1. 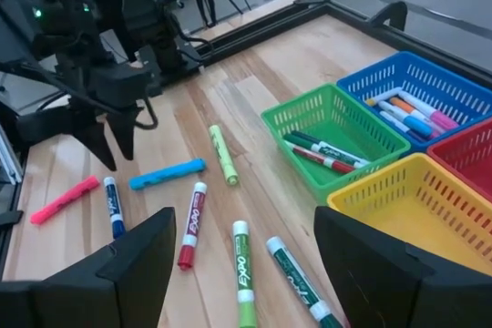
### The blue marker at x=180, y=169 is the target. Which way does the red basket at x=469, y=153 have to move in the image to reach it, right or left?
left

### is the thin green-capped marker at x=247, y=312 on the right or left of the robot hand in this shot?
right

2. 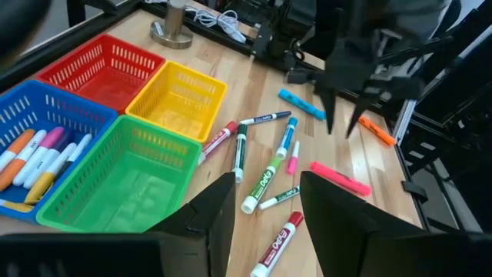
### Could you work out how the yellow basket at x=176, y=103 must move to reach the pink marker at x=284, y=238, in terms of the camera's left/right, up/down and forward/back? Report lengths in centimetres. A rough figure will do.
right: 18; down: 20; back: 12

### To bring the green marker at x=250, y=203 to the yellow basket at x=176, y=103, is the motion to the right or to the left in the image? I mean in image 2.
left

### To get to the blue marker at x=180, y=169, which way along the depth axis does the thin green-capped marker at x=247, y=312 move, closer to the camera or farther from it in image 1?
farther

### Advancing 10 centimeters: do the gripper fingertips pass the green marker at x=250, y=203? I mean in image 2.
No.

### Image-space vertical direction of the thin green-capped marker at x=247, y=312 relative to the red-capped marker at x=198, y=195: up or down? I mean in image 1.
down

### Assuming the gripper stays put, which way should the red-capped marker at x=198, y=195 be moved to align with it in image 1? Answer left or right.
right

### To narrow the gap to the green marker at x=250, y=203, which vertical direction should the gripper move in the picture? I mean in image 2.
down

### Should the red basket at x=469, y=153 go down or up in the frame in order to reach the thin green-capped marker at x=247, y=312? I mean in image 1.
down

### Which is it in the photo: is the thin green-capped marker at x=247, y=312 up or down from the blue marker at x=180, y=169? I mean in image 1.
down

